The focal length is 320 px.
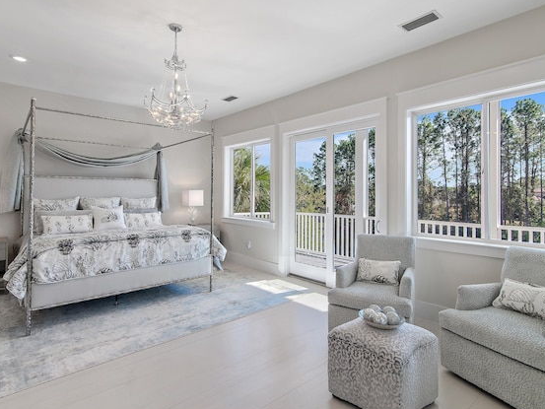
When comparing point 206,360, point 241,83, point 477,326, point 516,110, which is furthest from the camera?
point 241,83

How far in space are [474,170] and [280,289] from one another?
9.00 ft

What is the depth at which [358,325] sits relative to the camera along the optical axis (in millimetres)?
2100

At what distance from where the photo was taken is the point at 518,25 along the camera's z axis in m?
2.81

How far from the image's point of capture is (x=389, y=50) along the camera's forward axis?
3.49 meters

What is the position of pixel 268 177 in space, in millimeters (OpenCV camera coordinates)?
(-69, -473, 5695)

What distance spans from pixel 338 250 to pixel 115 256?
284 centimetres

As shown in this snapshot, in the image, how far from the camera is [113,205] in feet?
16.7

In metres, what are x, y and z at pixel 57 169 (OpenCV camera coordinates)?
(-3.37, -0.56, 5.04)

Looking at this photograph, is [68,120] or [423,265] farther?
[68,120]

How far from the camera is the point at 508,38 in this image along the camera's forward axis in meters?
2.87

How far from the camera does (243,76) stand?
4271 mm

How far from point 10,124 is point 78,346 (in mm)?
3723

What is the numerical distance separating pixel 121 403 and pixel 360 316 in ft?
5.28

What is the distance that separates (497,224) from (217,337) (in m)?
2.87

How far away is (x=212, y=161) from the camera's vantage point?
14.0ft

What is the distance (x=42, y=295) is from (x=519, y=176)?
15.3ft

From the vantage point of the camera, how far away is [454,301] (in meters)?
3.21

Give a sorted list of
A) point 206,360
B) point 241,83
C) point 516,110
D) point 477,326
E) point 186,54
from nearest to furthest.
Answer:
point 477,326
point 206,360
point 516,110
point 186,54
point 241,83

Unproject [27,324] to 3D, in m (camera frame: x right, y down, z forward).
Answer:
(-2.25, 1.10, 2.95)

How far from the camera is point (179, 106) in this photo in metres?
3.31

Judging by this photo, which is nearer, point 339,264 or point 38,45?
point 38,45

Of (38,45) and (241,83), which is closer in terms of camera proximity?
(38,45)
